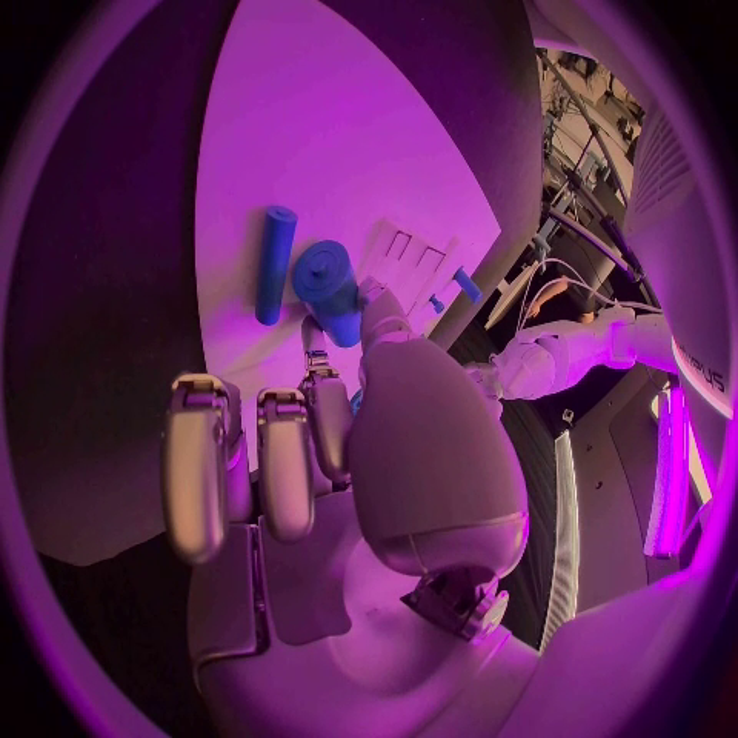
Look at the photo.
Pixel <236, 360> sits 5.1 inches from the camera.
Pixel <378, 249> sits 5.5 inches from the camera.
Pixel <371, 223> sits 4.9 inches from the camera.
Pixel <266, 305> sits 3.9 inches from the camera.
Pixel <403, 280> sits 6.6 inches from the camera.
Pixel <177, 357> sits 3.8 inches from the camera.
